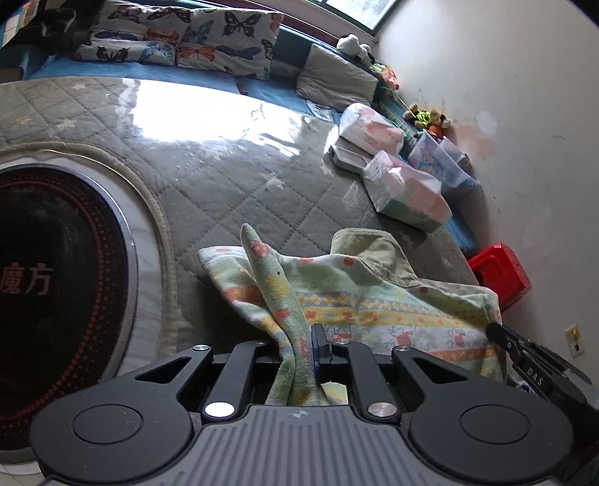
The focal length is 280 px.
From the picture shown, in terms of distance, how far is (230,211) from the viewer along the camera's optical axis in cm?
23.3

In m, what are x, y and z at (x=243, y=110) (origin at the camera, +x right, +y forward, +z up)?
(-0.086, 0.358, 0.225)

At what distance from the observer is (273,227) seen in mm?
248

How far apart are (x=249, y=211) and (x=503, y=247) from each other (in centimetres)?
133.8

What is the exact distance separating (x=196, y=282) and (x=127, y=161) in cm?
14.2

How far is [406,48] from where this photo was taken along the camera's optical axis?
1790 millimetres

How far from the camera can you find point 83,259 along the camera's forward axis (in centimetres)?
14.7

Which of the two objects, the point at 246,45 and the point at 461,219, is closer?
the point at 246,45

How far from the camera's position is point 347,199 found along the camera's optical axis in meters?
0.34

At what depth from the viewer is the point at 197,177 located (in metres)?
0.24

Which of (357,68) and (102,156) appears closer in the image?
(102,156)

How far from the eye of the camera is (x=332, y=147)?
39.5 centimetres

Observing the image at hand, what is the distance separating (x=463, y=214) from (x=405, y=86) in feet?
4.01

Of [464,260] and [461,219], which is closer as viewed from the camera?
[464,260]

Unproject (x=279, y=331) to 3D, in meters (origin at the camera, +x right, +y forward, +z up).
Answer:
(-0.011, 0.132, -0.033)

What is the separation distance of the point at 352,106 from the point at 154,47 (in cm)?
129.0

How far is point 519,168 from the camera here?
1204 millimetres

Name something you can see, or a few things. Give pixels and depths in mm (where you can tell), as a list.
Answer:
- patterned green garment (359, 295): 212 mm
- quilted grey table cover (232, 187): 253 mm
- round black glass panel (56, 284)
